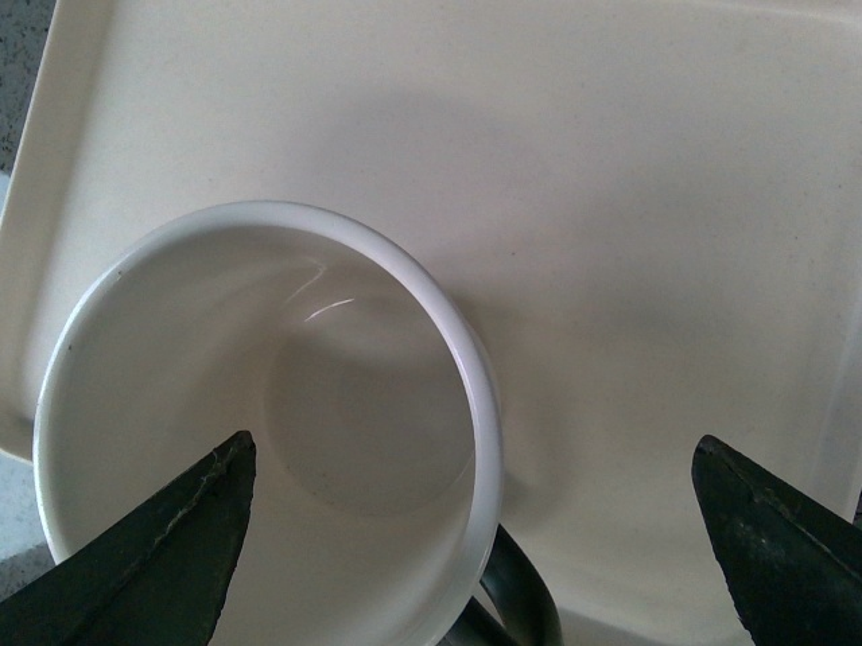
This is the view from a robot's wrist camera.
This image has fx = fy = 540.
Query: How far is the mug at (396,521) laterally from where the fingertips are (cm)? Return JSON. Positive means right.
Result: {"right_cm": -1.9}
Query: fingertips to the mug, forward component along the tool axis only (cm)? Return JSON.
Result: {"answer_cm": 4.4}
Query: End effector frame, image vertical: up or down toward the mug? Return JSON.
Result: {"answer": "down"}
